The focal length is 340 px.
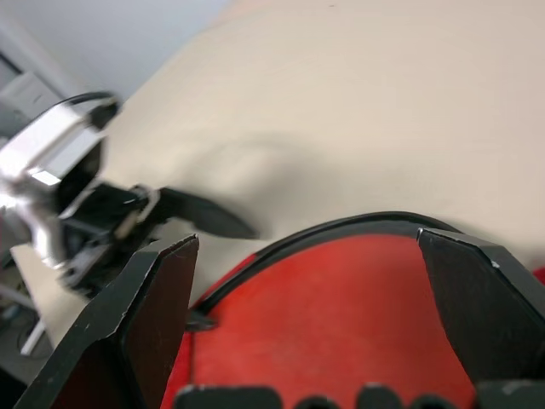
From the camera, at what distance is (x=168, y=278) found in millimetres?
77

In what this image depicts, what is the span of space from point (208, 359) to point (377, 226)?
12.0 cm

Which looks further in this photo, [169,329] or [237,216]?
[237,216]

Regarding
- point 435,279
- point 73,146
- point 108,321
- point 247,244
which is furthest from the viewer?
point 247,244

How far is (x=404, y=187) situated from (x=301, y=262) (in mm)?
75

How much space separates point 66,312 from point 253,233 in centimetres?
20.1

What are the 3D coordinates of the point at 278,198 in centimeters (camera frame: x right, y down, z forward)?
(0.8, -0.5, 25.4)

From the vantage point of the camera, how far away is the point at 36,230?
0.195m

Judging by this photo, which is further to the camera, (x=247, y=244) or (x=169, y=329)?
(x=247, y=244)

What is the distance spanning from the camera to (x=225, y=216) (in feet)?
0.723

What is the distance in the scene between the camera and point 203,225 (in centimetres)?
22.8

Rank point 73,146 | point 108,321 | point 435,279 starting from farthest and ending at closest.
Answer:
point 73,146 → point 435,279 → point 108,321

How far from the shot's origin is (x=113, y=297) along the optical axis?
6.5 cm

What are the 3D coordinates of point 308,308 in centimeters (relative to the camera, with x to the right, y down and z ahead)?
(2.2, 5.5, 17.7)

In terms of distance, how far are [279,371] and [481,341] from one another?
113mm

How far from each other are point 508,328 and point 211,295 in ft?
0.569

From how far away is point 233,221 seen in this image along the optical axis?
221 millimetres

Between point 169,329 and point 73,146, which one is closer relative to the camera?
point 169,329

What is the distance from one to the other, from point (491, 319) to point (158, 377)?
0.232 ft

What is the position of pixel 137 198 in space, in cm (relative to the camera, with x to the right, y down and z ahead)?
(-8.0, -0.4, 20.7)

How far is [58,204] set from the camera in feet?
0.582

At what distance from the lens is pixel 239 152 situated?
0.322 meters

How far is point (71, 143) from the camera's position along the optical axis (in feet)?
0.538
